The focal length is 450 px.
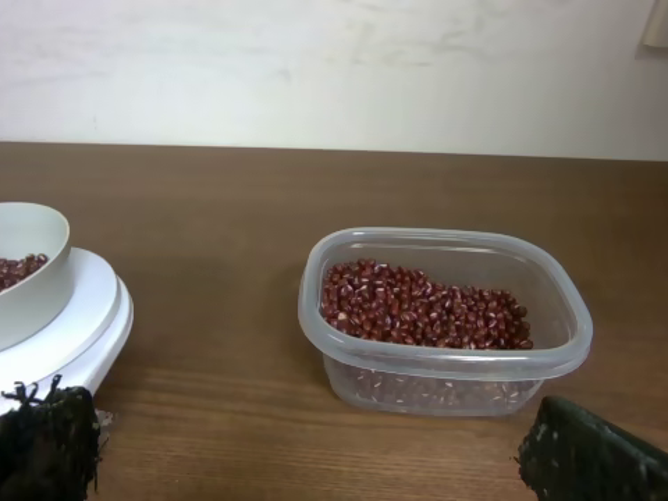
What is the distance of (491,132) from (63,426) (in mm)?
609

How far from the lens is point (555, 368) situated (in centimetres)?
22.9

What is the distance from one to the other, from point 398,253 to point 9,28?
56.8 centimetres

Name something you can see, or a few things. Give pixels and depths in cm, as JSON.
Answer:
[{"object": "pale wall", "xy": [294, 70], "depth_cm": 56.0}]

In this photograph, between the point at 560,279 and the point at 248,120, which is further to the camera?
the point at 248,120

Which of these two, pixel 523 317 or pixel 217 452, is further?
pixel 523 317

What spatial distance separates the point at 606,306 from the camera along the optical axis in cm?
37.2

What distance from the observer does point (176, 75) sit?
1.860ft

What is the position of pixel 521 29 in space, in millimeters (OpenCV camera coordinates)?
(218, -257, 530)

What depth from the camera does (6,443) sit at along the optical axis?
6.6 cm

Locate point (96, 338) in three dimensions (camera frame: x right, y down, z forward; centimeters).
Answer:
(-15.4, 5.7, 28.7)

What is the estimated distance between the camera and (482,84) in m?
0.566

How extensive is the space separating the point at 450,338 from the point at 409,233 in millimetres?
77

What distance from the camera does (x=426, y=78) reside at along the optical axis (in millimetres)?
563

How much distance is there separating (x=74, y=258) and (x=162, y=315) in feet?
0.257

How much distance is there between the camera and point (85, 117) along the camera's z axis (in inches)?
23.58

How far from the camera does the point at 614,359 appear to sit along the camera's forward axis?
326mm

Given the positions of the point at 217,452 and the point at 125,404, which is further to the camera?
the point at 125,404
